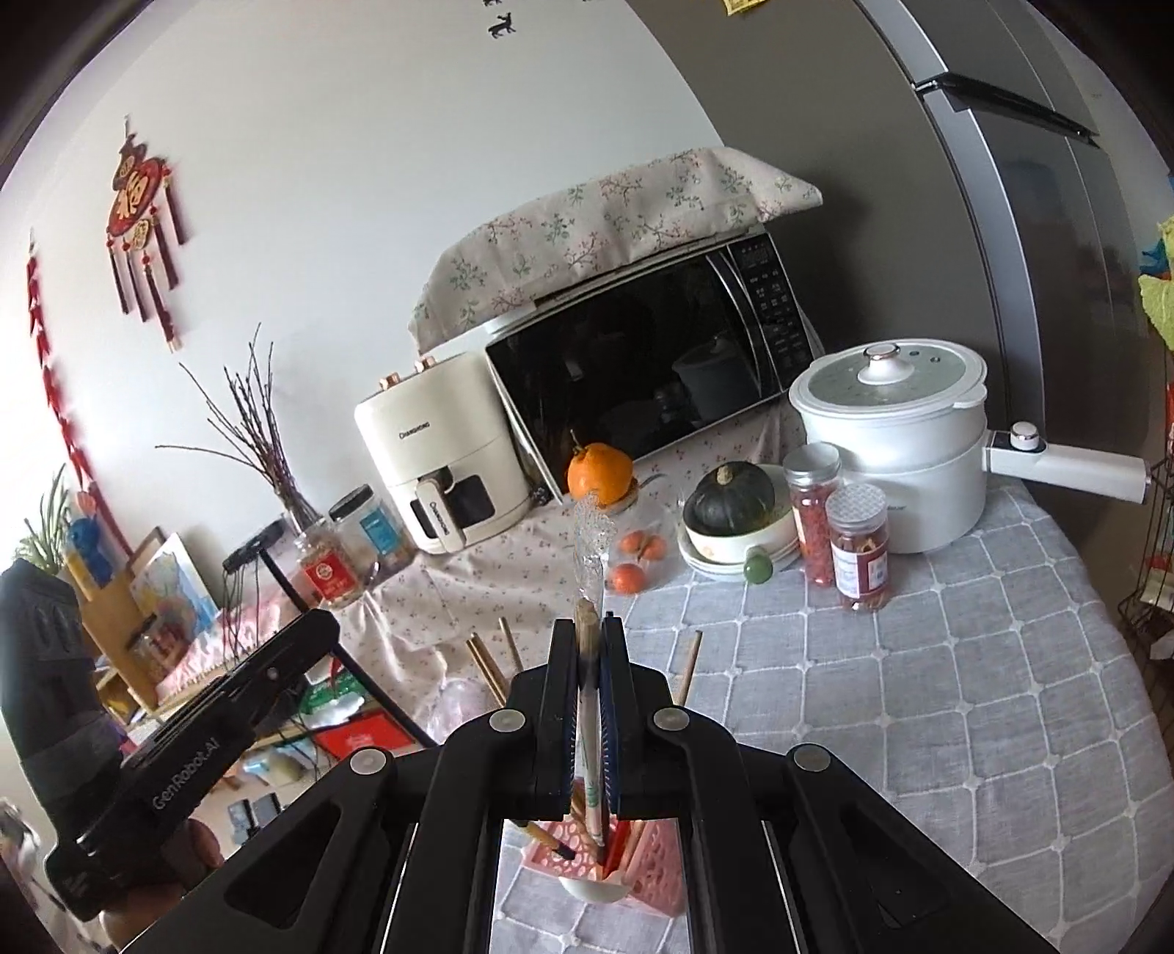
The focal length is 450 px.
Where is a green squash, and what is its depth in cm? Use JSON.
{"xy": [731, 501], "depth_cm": 49.1}
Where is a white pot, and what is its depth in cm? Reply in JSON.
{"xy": [902, 412], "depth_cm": 31.8}
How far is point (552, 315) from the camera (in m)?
0.547
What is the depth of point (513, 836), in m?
0.338
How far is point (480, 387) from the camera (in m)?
0.681
